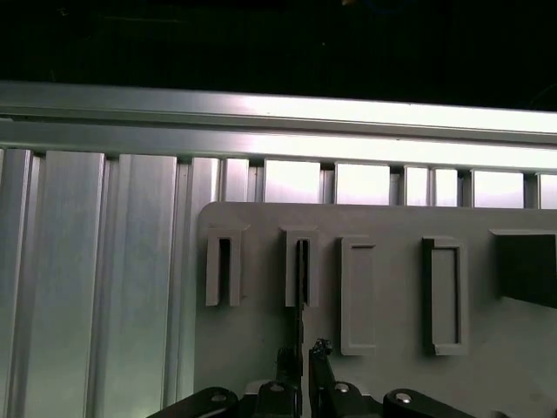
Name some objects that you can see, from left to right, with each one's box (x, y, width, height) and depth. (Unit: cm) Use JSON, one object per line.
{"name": "gray plastic board", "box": [195, 203, 362, 215], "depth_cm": 17.5}
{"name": "gray rectangular holder", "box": [205, 228, 37, 79], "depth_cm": 16.2}
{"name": "gray rectangular holder", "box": [281, 226, 38, 81], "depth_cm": 16.3}
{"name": "gray rectangular holder", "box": [340, 236, 35, 119], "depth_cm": 17.2}
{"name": "gray rectangular holder", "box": [423, 237, 46, 118], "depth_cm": 17.6}
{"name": "gray rectangular holder", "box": [492, 230, 65, 78], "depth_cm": 16.6}

